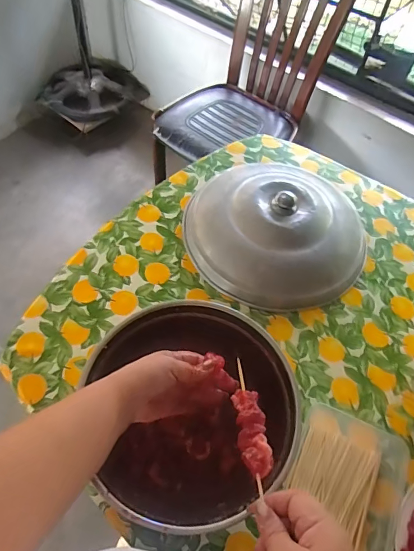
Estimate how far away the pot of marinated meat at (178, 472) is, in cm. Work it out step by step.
Edges: (190, 301), (191, 535)
Real span ≈ 32.4 cm
Span in the image = sqrt((191 - 190)^2 + (535 - 301)^2) = 234 px
Focal length ≈ 410 px
Depth = focal length * real span / span in the image = 410 * 32.4 / 234 = 56.8 cm
